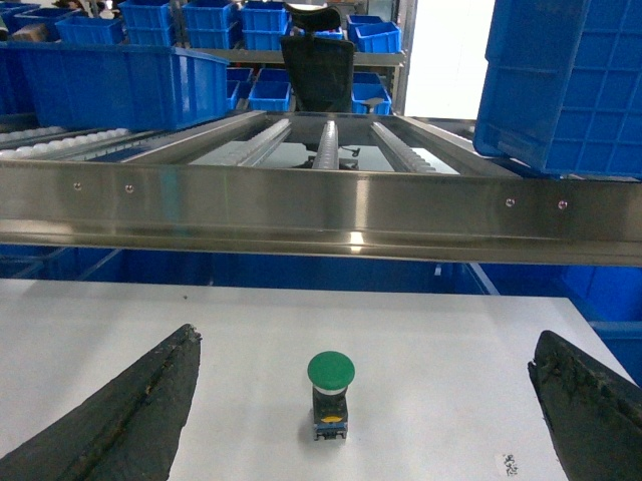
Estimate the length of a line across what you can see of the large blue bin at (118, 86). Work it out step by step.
Physical size ≈ 47.2 cm
Endpoints: (29, 84), (225, 90)
Apparent size = √((225 - 29)² + (90 - 84)²) = 196 px
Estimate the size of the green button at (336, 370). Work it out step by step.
Physical size ≈ 3.7 cm
Endpoints: (308, 370), (354, 370)
Apparent size = 354 - 308 = 46 px
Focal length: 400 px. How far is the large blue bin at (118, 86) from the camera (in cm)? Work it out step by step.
Distance = focal length × physical size / apparent size = 400 × 47.2 / 196 = 96.3 cm
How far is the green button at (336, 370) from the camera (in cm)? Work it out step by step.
Distance = focal length × physical size / apparent size = 400 × 3.7 / 46 = 32.2 cm
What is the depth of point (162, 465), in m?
0.08
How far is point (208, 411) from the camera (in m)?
0.37
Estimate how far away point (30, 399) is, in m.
0.38
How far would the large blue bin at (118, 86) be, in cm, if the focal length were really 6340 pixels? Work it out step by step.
Distance = focal length × physical size / apparent size = 6340 × 47.2 / 196 = 1526.8 cm
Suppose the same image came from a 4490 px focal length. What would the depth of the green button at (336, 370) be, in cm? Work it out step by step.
Distance = focal length × physical size / apparent size = 4490 × 3.7 / 46 = 361.2 cm
